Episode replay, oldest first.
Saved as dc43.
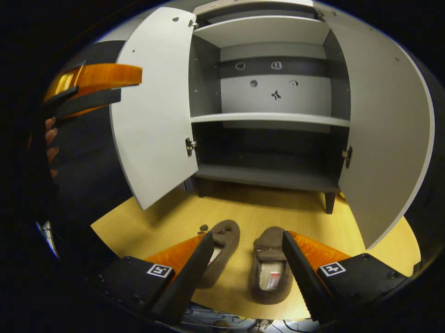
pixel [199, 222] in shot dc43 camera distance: 42.2 cm
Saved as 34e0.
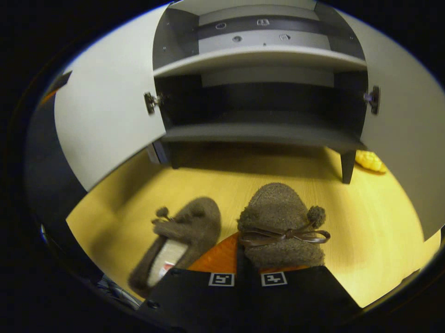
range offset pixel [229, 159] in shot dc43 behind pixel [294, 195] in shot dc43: 8.8 cm
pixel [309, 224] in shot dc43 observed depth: 34.0 cm
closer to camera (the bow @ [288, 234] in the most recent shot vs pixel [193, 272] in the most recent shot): pixel [193, 272] in the most recent shot
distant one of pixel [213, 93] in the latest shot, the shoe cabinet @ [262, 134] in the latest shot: pixel [213, 93] in the latest shot
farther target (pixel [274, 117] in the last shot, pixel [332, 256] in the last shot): pixel [274, 117] in the last shot
